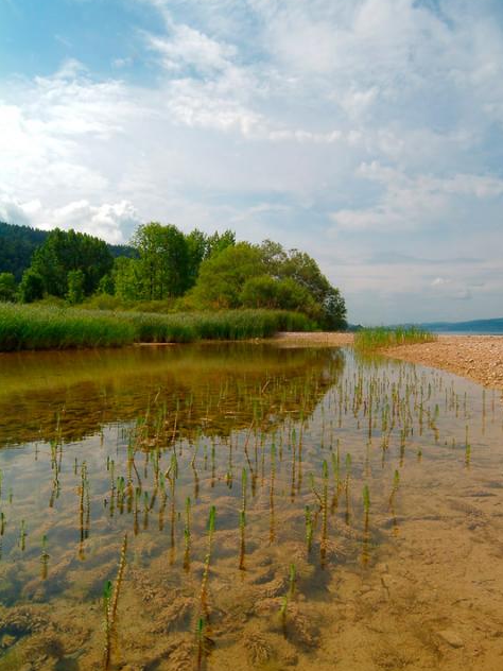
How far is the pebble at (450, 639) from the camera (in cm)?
284.9
